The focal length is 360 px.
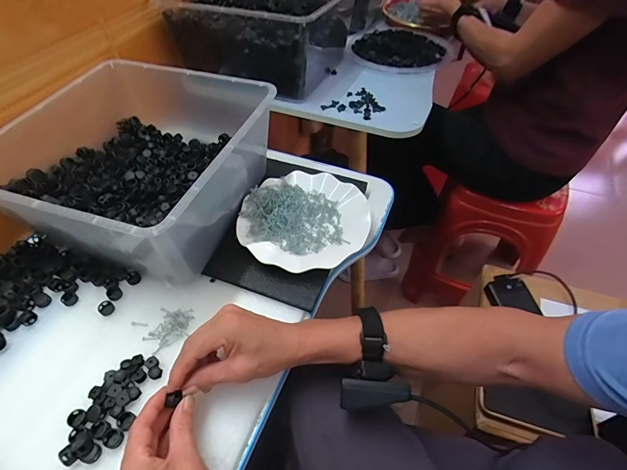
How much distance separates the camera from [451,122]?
0.834 metres

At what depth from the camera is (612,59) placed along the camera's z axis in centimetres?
58.8

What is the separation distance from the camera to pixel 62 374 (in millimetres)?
406

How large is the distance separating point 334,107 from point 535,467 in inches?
23.24

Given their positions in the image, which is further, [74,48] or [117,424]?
[74,48]

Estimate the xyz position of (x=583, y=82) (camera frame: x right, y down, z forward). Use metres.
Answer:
(0.479, -0.271, 0.634)

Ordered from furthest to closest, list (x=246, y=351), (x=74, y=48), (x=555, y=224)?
(x=555, y=224)
(x=74, y=48)
(x=246, y=351)

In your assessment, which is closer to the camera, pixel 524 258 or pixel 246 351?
pixel 246 351

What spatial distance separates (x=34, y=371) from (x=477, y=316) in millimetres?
497

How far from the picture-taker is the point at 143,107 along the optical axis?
24.82 inches

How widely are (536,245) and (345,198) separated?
608mm

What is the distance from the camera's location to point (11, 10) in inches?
17.43

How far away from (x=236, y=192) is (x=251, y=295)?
163mm

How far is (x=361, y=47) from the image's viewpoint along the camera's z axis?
83.4cm

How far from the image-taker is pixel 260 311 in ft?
1.496

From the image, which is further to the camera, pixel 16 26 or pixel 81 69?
pixel 81 69

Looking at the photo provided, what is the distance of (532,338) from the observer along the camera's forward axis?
34.3 centimetres

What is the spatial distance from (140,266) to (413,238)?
881mm

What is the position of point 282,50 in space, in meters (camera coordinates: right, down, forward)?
(-0.052, -0.306, 0.592)

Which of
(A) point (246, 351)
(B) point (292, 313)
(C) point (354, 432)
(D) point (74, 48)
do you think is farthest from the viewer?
(D) point (74, 48)

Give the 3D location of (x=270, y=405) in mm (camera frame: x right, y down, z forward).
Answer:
(-47, 185, 387)

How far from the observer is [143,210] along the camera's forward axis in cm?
51.1

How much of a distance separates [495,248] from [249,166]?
103.2cm
